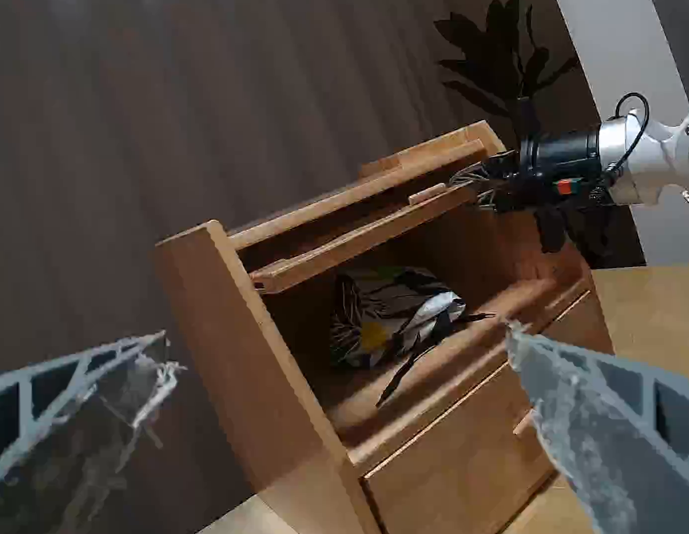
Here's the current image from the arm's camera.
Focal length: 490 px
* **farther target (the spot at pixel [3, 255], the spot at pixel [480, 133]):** the spot at pixel [3, 255]
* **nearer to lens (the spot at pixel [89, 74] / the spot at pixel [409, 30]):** the spot at pixel [89, 74]
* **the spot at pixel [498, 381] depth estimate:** 48.5 cm
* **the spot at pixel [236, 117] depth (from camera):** 133.4 cm
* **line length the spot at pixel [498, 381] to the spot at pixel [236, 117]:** 110.5 cm
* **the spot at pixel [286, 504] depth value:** 58.2 cm
